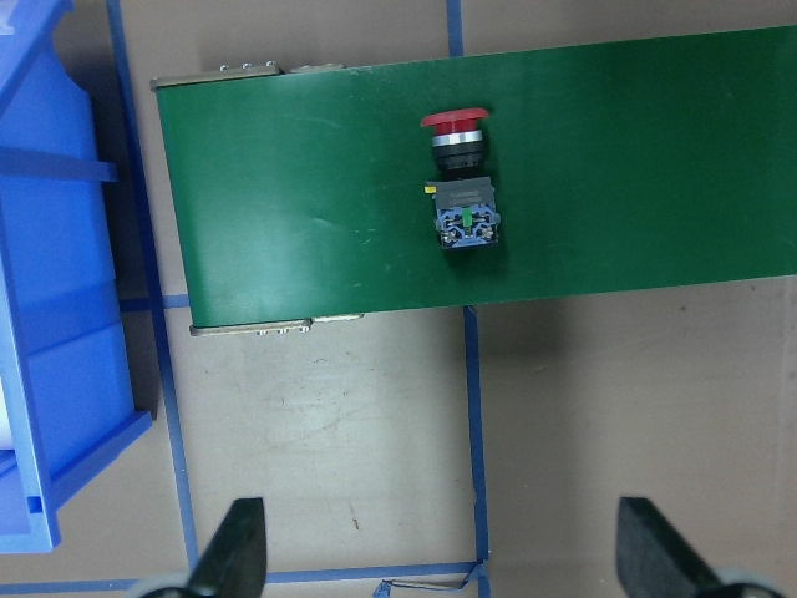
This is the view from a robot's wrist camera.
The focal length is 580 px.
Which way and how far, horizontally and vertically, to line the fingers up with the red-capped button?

Right by 1.8 cm; up by 14.3 cm

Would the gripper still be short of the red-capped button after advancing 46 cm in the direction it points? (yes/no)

No

